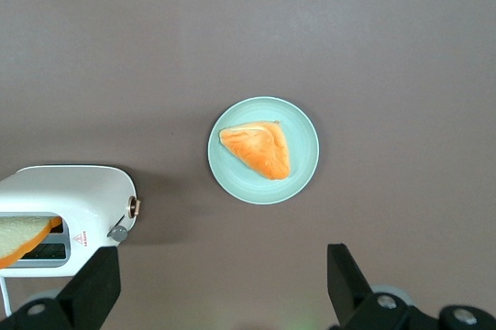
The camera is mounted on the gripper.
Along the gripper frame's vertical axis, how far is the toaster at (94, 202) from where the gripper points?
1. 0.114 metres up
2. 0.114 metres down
2
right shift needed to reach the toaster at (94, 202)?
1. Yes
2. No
2
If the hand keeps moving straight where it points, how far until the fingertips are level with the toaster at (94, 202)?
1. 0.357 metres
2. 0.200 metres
1
